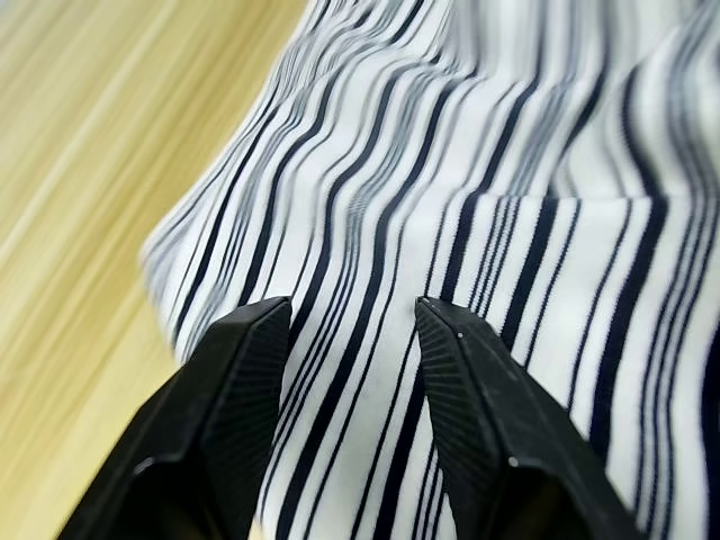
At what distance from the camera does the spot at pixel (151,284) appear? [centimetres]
around 14.0cm
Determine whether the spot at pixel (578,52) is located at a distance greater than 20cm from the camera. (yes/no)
no
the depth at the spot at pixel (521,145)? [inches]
around 4.3in
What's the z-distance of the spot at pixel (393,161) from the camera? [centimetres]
around 12.1cm
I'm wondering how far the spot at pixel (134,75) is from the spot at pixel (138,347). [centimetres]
around 18.7cm
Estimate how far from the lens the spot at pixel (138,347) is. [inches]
around 5.2in
